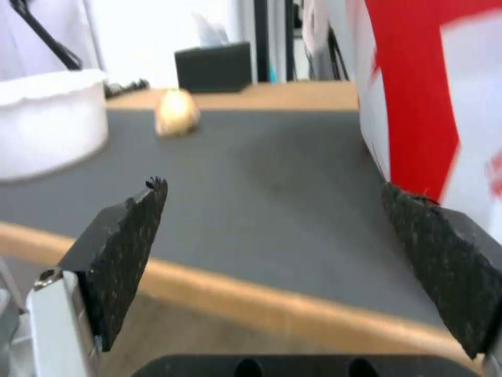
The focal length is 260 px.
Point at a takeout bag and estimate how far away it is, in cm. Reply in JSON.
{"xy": [428, 56], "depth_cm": 15.3}
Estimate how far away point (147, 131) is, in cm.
53.3
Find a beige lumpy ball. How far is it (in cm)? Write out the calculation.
Location: (177, 114)
Opposite edges: (156, 112), (199, 112)
Apparent size = 199 - 156 = 43 px
Real size: about 7.9 cm
Distance = focal length * real size / apparent size = 260 * 7.9 / 43 = 47.8 cm
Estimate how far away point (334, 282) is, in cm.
20.8
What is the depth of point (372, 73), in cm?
20.6
